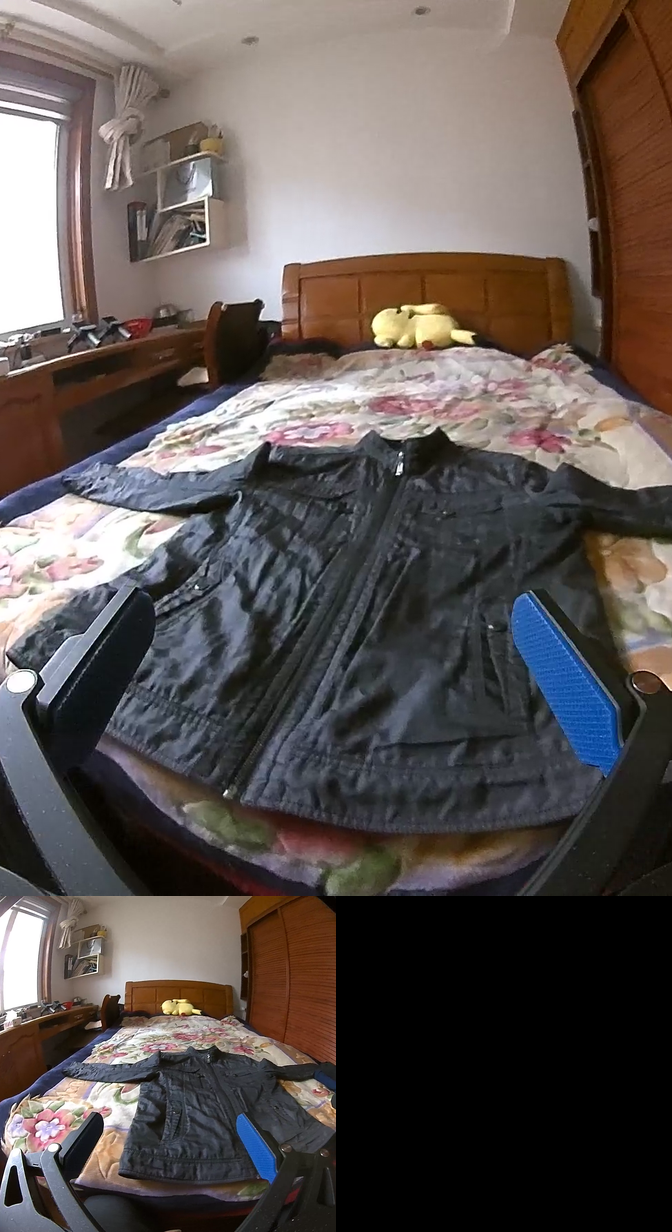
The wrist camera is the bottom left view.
what's the gap in depth from the floral quilt near (52, 1123) to the surface at (238, 1052)
In cm, please. Roughly is fine. Number only.

52

Work out how far the bed near (178, 996) is from the camera's viewpoint. In cm, please. Roughly is fine. Number only.

192

Tell me the distance from the camera to the surface at (257, 1089). In cm, please. Roughly is fine. Number only.

49

